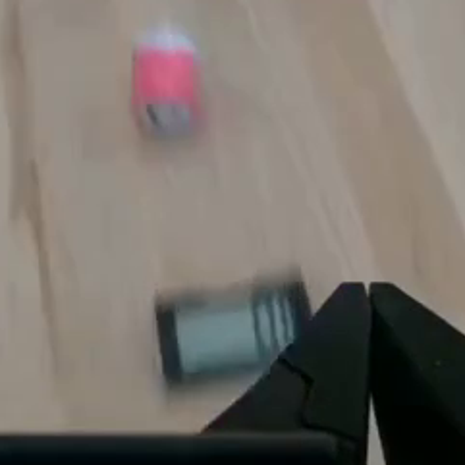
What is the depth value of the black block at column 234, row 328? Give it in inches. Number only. 9.8
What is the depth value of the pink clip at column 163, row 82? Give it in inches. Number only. 10.7
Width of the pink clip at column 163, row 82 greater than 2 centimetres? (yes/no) yes
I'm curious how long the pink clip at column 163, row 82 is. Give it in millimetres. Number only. 51
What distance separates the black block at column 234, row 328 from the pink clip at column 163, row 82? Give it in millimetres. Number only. 111
